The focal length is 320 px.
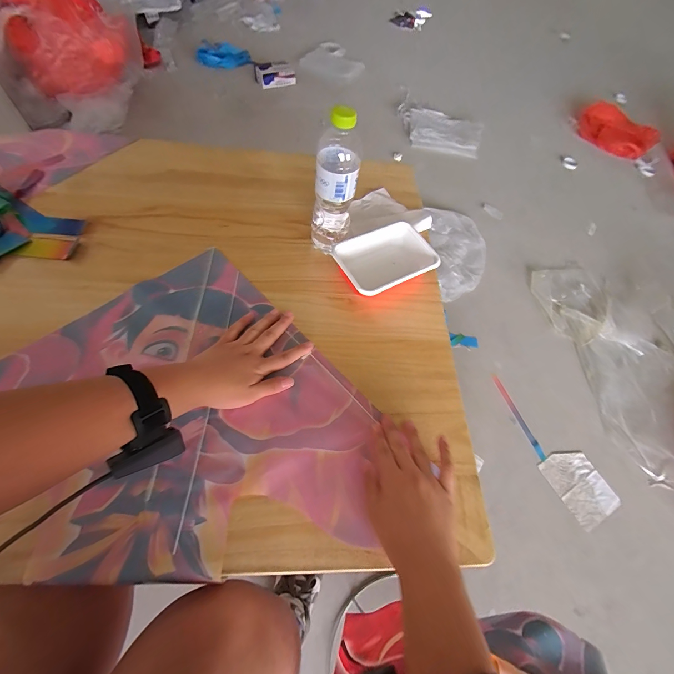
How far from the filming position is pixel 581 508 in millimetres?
888

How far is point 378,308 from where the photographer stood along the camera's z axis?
523 millimetres

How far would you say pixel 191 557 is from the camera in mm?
354

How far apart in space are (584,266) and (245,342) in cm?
152.3

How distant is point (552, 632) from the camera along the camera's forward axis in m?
0.43

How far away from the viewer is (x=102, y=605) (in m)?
0.35

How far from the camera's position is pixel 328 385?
45.6 centimetres

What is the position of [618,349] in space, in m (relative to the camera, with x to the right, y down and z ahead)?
(1.010, 0.045, 1.153)

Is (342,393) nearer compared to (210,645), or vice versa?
(210,645)

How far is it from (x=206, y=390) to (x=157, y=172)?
19.79 inches

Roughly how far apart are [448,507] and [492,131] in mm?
2089

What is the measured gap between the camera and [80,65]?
1.78 m

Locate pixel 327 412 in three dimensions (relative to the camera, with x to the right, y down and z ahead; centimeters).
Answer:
(-1.3, 10.3, 43.8)

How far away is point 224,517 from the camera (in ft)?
1.23

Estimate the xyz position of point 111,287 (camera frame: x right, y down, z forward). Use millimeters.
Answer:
(-357, -79, 508)

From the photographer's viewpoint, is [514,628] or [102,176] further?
[102,176]

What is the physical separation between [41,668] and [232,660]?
18.6 centimetres

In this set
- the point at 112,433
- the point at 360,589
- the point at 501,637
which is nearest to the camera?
the point at 112,433

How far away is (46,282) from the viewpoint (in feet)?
1.66

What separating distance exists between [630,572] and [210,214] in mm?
1344

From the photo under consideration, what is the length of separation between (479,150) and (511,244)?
2.008ft

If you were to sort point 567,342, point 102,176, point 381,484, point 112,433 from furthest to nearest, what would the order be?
point 567,342 > point 102,176 > point 381,484 > point 112,433

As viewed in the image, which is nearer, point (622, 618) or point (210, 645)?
point (210, 645)
